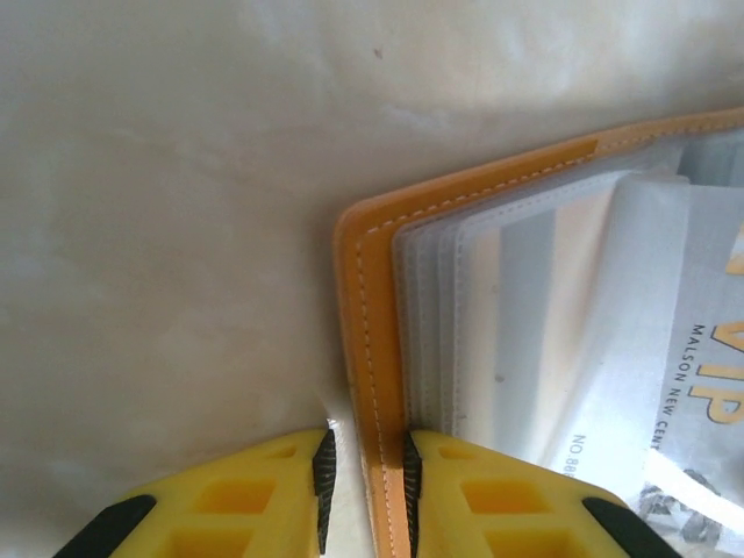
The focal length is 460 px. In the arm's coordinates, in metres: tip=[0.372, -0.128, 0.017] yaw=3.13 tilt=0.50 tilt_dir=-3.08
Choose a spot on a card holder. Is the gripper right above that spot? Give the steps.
Card holder: at (367, 229)
Going straight down, the gripper lands at: (368, 449)
Error right in the picture ≈ -0.001 m
Error up in the picture ≈ 0.047 m
Picture right, in the arm's axes = (cos(yaw), sin(yaw)) = (cos(3.13), sin(3.13)) = (-1.000, 0.012)
Picture up, in the arm's axes = (-sin(yaw), cos(yaw)) = (-0.012, -1.000)
Move = error right × picture right + error up × picture up = -0.001 × (-1.000, 0.012) + 0.047 × (-0.012, -1.000) = (0.000, -0.047) m
Target = tip + move = (0.372, -0.128) + (0.000, -0.047) = (0.372, -0.175) m
Length of the move = √(0.000² + (-0.047)²) = 0.047 m
Lined up (within 0.02 m)? 0.047 ≥ 0.02, so no
